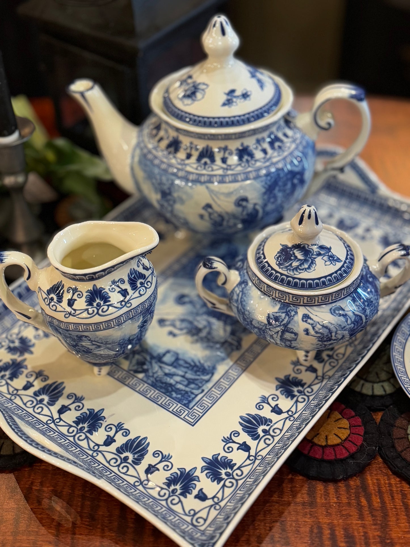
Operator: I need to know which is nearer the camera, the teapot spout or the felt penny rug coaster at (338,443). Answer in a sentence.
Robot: I'd say the felt penny rug coaster.
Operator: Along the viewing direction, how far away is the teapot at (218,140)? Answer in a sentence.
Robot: I'd estimate 0.672 m.
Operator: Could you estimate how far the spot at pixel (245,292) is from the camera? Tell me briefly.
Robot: Maybe 0.635 m.
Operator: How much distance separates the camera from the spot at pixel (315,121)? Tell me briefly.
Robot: Roughly 0.718 m from the viewpoint.
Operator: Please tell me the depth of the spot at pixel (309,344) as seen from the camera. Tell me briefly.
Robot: Roughly 0.625 m.
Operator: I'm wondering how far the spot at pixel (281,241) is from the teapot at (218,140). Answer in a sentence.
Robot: I get 0.100 m.
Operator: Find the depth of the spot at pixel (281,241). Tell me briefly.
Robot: Maybe 0.629 m.
